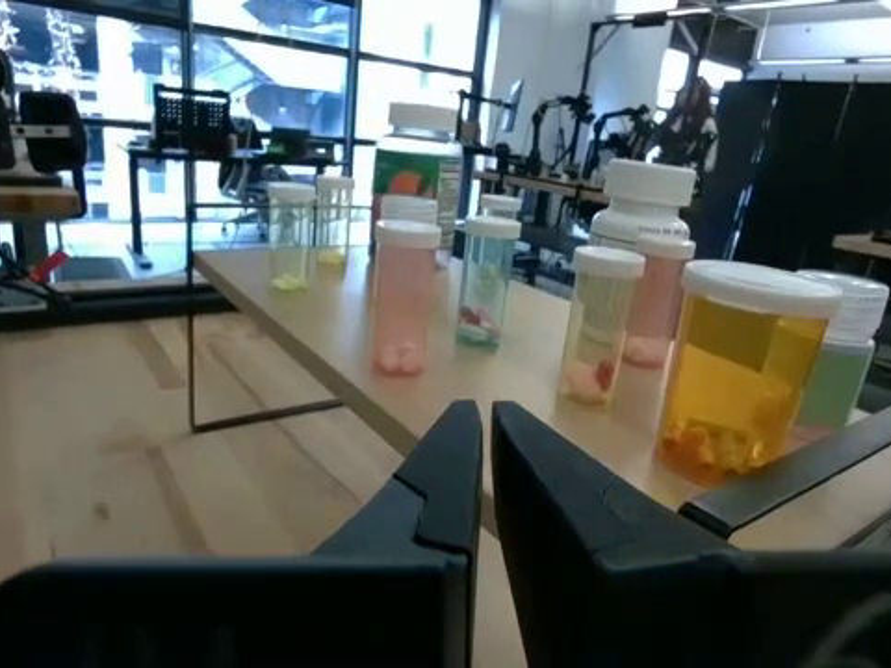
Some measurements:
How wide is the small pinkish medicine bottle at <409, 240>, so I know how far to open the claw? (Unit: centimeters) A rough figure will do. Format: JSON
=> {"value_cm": 2}
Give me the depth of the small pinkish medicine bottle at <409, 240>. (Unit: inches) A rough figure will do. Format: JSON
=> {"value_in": 9}
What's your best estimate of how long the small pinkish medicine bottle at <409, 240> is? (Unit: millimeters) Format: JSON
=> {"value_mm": 62}
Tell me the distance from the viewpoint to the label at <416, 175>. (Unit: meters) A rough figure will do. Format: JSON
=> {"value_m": 0.41}
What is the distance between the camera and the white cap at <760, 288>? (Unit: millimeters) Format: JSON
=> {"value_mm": 168}
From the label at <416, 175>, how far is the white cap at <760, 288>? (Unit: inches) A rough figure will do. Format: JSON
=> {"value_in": 11}
